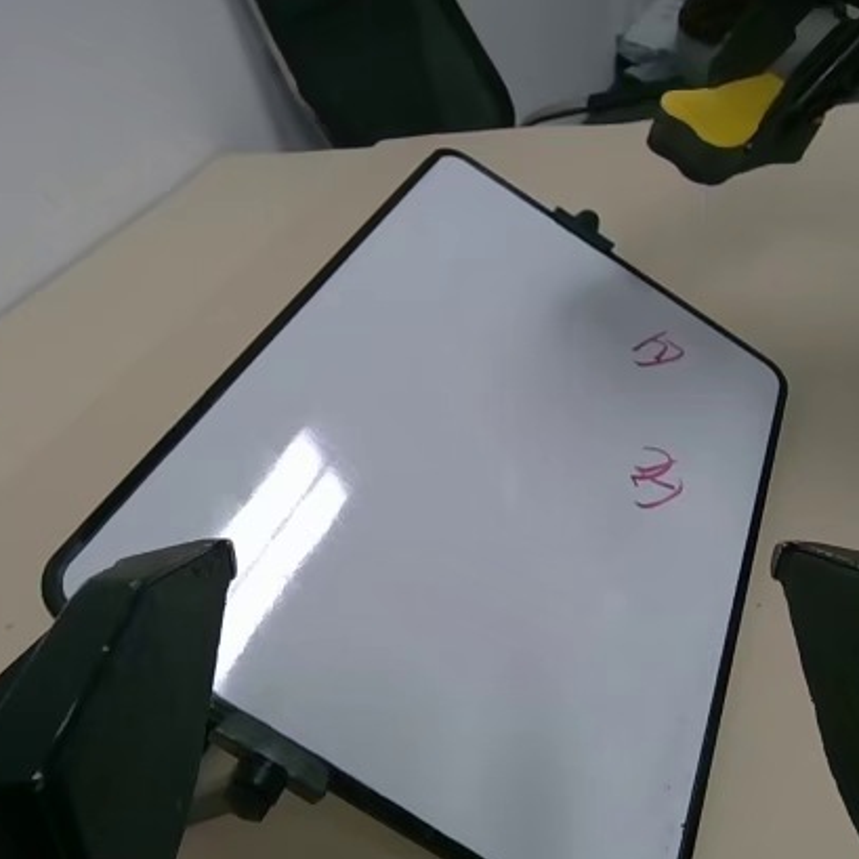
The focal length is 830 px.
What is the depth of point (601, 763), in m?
0.255
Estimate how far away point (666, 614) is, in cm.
29.8
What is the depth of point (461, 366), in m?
0.327
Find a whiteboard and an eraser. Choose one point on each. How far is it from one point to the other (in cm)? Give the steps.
Whiteboard: at (416, 557), depth: about 27.5 cm
Eraser: at (717, 108), depth: about 29.3 cm
Offset across the image: about 19.3 cm
Depth offset = 29.3 - 27.5 = 1.8 cm
Straight-line distance = sqrt(offset across the image^2 + depth offset^2) = sqrt(19.3^2 + 1.8^2) = 19.4 cm
